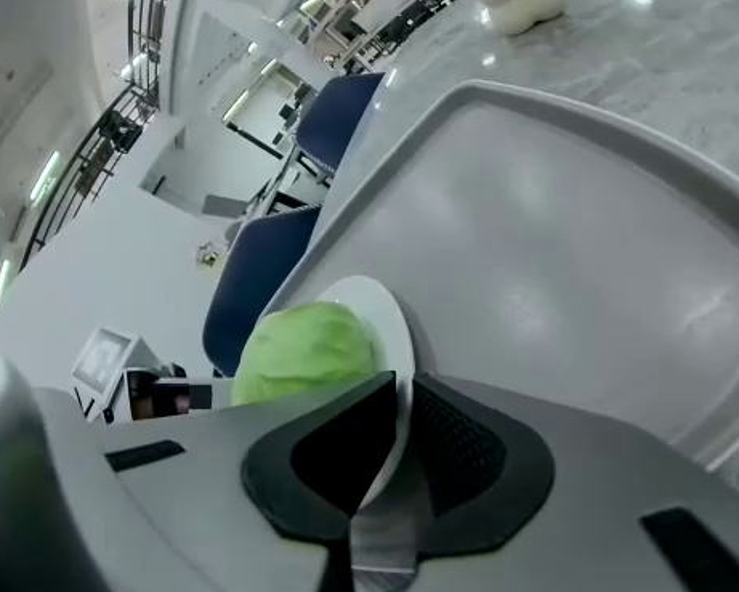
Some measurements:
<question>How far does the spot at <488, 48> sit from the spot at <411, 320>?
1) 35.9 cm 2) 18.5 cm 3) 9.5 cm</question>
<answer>1</answer>
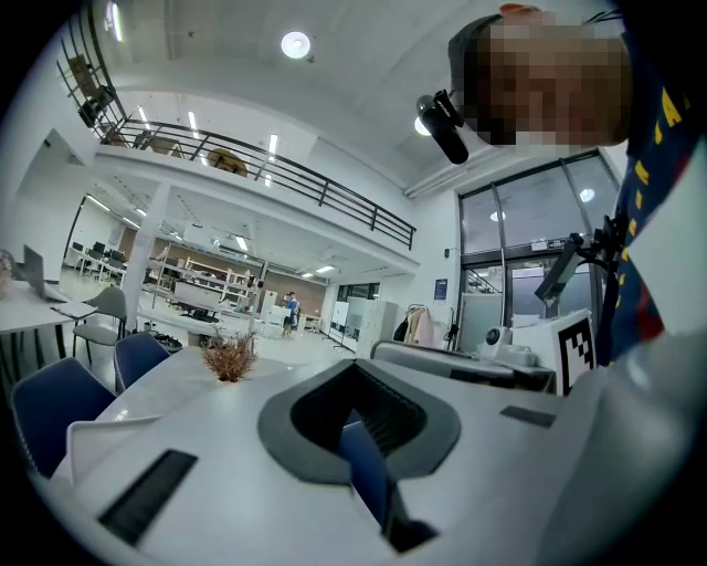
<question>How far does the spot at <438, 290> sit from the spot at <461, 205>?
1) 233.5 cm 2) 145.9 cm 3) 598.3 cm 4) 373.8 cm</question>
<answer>1</answer>
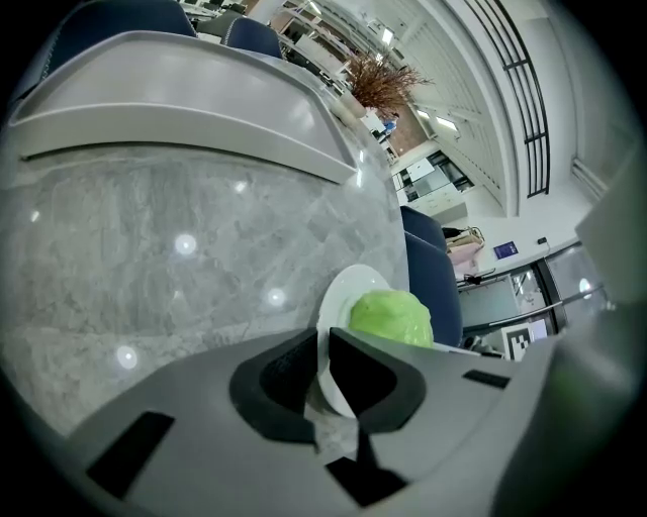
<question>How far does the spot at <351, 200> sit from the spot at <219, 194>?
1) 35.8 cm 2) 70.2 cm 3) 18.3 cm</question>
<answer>3</answer>
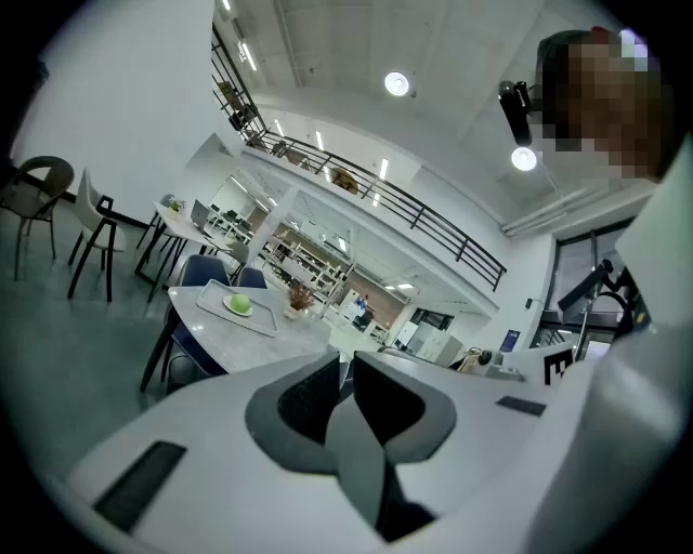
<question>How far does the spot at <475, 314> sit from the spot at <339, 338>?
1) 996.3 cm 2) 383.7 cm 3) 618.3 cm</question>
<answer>2</answer>
